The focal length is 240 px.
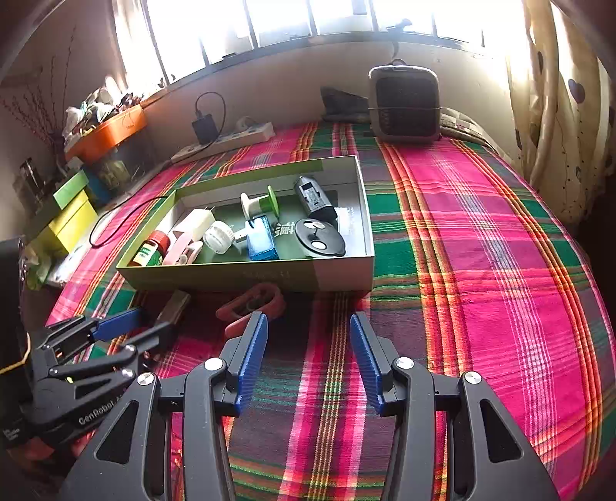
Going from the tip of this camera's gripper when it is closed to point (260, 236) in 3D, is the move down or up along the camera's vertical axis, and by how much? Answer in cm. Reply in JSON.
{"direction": "up", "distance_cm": 5.5}

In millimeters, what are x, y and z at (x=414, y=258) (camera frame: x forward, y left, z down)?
(172, -84, 0)

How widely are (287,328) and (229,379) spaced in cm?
8.3

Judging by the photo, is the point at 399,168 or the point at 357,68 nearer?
the point at 399,168

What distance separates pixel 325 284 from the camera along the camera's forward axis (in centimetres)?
16.0

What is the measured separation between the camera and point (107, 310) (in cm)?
19.8

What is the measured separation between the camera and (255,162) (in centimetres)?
35.7

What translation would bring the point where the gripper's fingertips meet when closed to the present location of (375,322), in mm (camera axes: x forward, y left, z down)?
(15, -43, 5)

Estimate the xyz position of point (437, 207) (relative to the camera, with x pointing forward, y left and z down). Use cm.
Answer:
(20.9, -13.2, -5.2)

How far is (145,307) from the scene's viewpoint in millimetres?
190

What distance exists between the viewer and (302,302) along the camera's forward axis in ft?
0.543

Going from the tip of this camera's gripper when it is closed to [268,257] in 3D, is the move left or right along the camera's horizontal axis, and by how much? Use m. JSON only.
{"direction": "left", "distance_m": 0.031}

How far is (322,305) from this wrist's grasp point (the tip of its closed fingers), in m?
0.034

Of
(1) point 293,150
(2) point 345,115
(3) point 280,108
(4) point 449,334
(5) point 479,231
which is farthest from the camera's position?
(3) point 280,108

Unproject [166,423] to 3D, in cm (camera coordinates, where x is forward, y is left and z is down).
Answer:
(5.7, 4.9, 5.7)

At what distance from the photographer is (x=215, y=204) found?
28.6cm

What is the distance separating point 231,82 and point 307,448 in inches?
25.89

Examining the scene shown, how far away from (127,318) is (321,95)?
1.780ft

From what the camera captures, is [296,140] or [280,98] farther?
[280,98]

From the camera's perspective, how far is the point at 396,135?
321 millimetres

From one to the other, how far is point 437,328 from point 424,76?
13.61 inches

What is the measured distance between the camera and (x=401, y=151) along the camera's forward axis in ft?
1.013

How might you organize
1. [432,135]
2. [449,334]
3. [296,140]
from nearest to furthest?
[449,334]
[432,135]
[296,140]

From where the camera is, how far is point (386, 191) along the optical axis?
241 millimetres

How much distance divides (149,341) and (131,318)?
0.166 ft

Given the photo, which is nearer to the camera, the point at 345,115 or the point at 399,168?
the point at 399,168

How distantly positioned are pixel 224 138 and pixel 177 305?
16.87 inches
